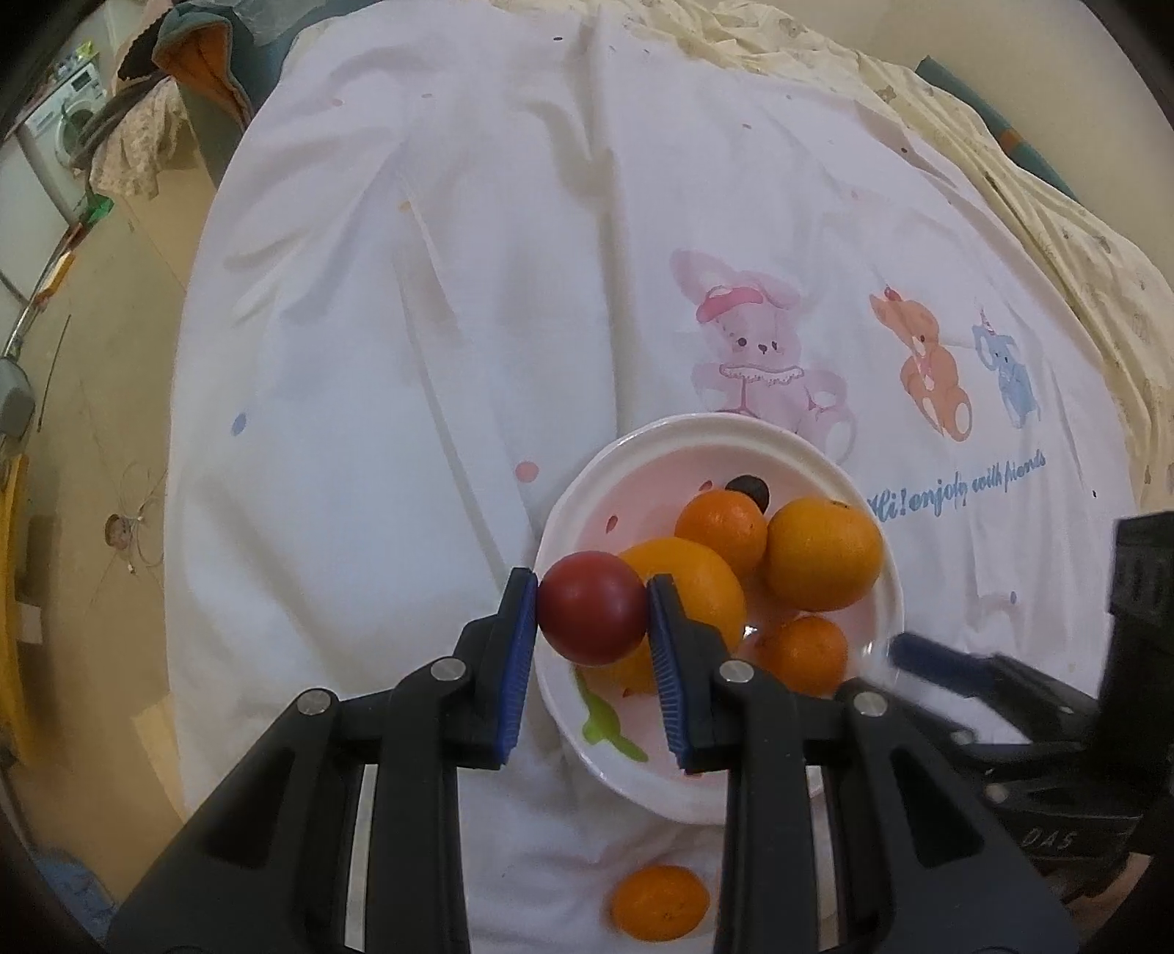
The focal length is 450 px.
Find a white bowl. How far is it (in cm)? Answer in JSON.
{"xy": [629, 494], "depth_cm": 21.2}
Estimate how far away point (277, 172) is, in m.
0.189
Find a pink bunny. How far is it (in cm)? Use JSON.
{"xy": [760, 379], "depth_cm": 25.3}
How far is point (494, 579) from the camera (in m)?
0.182
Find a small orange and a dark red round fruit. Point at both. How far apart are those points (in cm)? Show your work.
Small orange: at (723, 521), depth ≈ 18.9 cm
Dark red round fruit: at (593, 601), depth ≈ 11.2 cm
Offset across the image ≈ 5.8 cm
Depth offset = 18.9 − 11.2 = 7.7 cm
Total distance = √(offset across the image² + depth offset²) = √(5.8² + 7.7²) = 9.6 cm
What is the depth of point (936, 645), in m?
0.154
